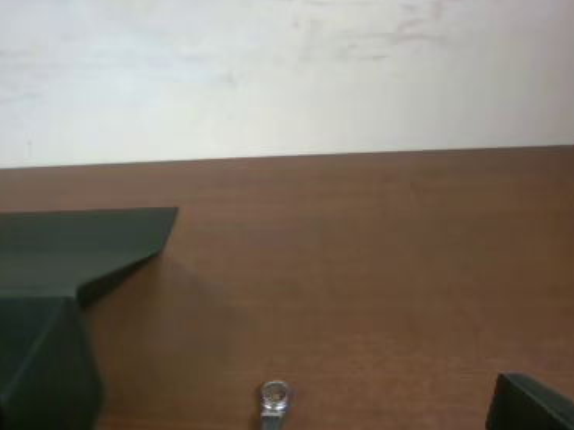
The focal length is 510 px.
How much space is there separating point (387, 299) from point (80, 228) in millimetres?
311

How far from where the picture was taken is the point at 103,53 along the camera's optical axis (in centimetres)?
57.9

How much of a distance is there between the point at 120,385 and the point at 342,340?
158 millimetres

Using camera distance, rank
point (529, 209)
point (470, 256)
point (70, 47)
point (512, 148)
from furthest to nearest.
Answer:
point (512, 148), point (70, 47), point (529, 209), point (470, 256)

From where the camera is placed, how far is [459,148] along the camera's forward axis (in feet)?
2.096

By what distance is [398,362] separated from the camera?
351mm

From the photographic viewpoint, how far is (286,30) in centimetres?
56.9

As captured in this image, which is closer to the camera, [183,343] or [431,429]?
[431,429]

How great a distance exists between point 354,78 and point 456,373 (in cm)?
36.7

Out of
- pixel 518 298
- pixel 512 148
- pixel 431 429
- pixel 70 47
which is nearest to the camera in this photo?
pixel 431 429

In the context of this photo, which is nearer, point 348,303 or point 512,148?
point 348,303

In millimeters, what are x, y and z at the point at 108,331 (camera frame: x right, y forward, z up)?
(-139, 382, -90)

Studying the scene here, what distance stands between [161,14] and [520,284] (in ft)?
1.486

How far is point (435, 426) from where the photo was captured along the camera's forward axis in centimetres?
31.0

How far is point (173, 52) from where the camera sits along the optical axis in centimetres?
57.9

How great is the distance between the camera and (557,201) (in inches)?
20.56

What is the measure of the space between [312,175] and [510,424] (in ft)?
1.664

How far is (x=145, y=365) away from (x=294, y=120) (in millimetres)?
366

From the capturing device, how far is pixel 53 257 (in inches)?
17.91

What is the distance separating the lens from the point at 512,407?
9.1 centimetres

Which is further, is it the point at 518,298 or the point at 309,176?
the point at 309,176

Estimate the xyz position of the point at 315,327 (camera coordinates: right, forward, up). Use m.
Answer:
(0.021, 0.380, -0.084)

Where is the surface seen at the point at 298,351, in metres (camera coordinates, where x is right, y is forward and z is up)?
(0.008, 0.361, -0.097)
